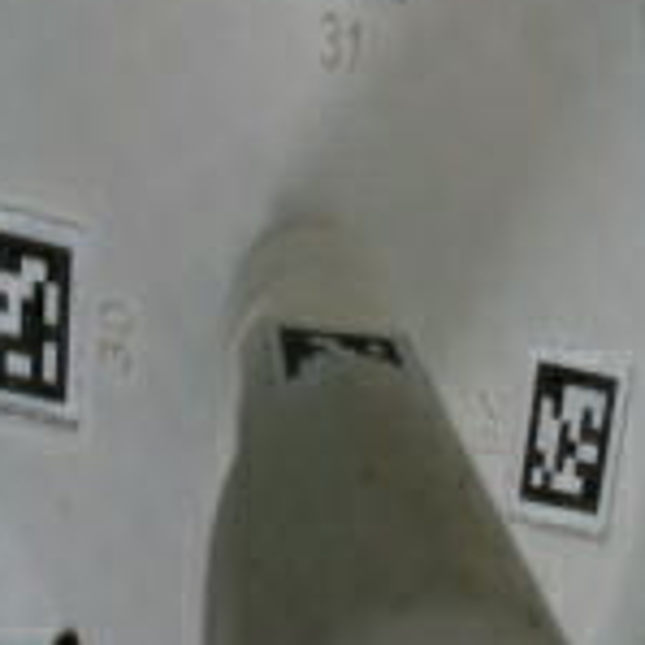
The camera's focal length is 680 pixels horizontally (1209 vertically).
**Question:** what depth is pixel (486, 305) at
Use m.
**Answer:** 0.155 metres

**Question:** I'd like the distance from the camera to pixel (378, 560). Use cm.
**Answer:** 6.0 centimetres

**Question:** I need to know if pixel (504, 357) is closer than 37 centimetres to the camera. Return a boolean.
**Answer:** True

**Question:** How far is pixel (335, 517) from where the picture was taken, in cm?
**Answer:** 6.8 centimetres

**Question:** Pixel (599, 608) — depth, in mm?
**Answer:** 169 millimetres

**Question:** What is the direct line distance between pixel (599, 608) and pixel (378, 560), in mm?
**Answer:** 128 millimetres

